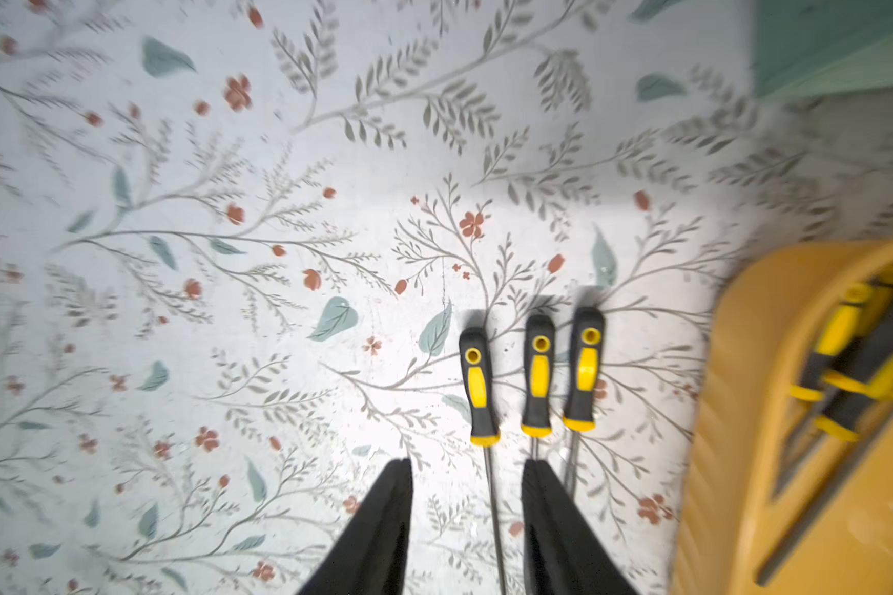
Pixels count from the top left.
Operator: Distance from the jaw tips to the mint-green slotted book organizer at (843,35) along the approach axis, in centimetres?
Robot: 8.0 cm
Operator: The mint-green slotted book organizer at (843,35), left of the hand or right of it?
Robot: Right
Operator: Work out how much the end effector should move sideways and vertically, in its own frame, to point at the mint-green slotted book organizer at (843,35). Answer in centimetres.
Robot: Right: 12.7 cm, up: 10.6 cm
